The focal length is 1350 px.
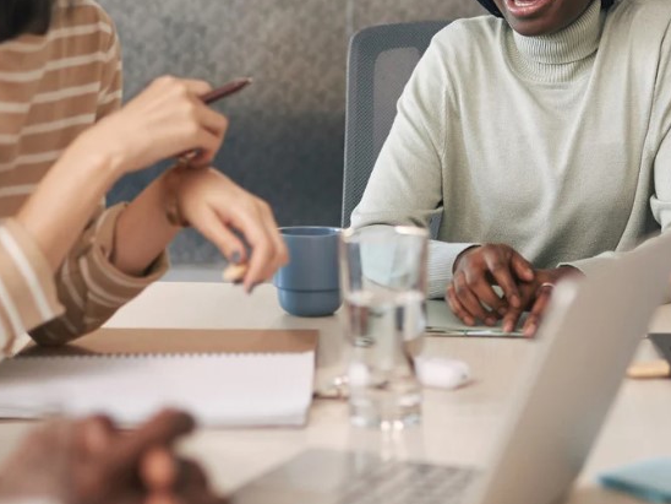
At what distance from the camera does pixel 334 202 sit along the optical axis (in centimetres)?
395

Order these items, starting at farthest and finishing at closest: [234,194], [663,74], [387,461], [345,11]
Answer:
1. [345,11]
2. [663,74]
3. [234,194]
4. [387,461]

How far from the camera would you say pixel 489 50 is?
217 cm

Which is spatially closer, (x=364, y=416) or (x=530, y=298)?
(x=364, y=416)

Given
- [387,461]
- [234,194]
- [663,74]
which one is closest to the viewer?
[387,461]

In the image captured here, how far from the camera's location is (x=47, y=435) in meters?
0.60

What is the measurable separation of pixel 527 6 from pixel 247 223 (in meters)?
0.84

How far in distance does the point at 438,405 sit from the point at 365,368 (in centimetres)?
8

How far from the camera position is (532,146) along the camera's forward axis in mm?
2116

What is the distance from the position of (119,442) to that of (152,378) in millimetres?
525

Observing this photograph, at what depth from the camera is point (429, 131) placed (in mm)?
2114

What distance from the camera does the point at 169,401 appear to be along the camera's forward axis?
1.16 m

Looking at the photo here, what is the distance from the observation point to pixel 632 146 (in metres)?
2.07

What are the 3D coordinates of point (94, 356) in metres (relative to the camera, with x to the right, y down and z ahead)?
(-0.24, 0.10, 1.35)

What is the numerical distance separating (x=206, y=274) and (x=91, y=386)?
2.84 meters

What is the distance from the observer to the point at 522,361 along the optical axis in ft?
4.42

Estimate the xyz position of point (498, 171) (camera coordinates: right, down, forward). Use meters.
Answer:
(0.26, -0.13, 2.12)

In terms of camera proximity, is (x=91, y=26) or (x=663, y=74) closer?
(x=91, y=26)

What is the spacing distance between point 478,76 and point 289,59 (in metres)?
1.79

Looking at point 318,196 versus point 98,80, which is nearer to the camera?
point 98,80

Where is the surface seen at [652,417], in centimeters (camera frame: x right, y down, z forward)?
(27, 14, 113)

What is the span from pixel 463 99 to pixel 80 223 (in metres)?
1.02

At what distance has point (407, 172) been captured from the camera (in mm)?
2077
